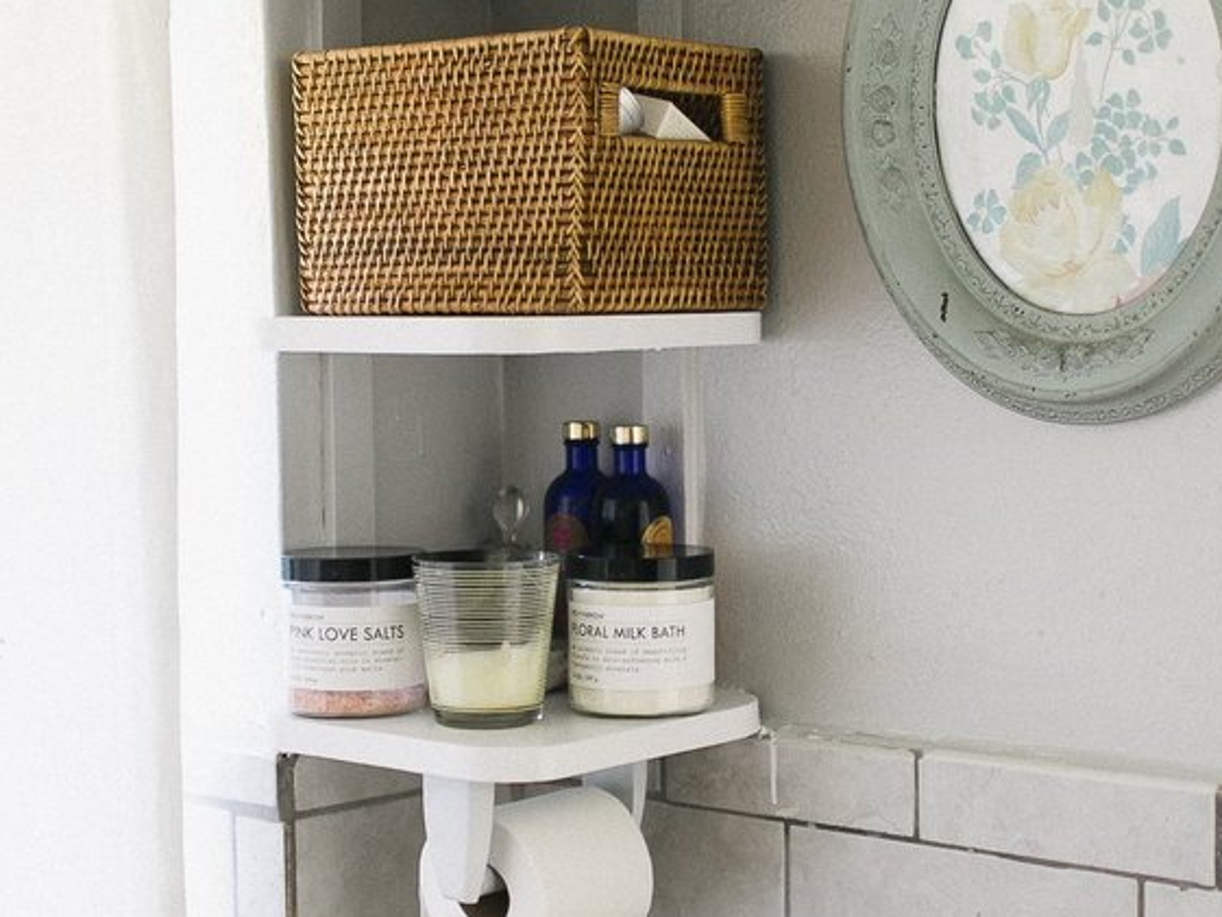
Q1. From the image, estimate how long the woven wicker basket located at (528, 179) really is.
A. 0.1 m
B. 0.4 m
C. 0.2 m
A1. C

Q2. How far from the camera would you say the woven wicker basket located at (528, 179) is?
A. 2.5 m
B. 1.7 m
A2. B

